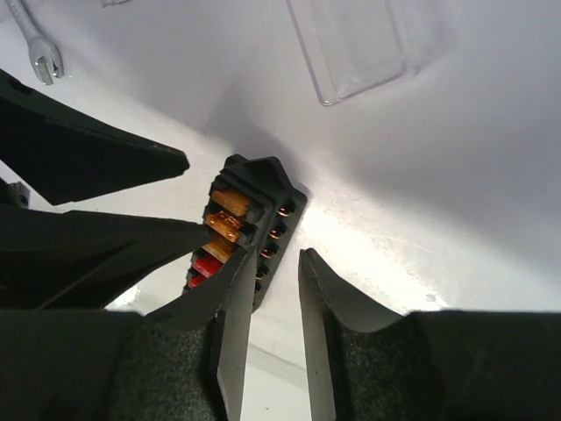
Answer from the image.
Query: Compared with point 271,335, is point 320,63 farther from the camera? Write 1 for yes and 0 for no.
Result: 0
Query: What's the distance to point 179,210 from the camera position, in cm? Round it. Spell it out.
Result: Twenty-five centimetres.
Query: What's the z-distance of point 37,243 from the camera, in cm? Round it. Spell it out.
Result: Eleven centimetres.
Query: Work out how much farther point 185,110 lies from the camera than point 237,13 does. Report lengths in cm. Round it. Spell it out.
Result: Four centimetres.
Query: Estimate the camera's range to point 145,257. Report lengths in cm. Round it. Spell it out.
Result: Fifteen centimetres.
